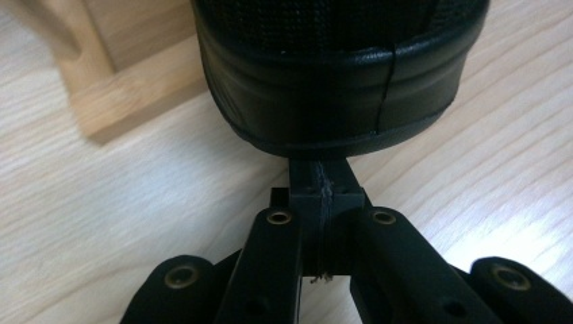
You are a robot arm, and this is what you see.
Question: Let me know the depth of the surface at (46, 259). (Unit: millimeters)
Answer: 111 millimeters

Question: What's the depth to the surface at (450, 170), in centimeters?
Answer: 11.4 centimeters

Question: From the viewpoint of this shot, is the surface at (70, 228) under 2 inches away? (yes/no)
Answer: no

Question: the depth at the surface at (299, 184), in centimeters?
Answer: 8.1 centimeters

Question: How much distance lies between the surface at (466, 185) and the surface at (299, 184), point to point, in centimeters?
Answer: 7.3 centimeters

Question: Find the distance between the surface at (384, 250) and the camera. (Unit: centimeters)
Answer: 6.1 centimeters

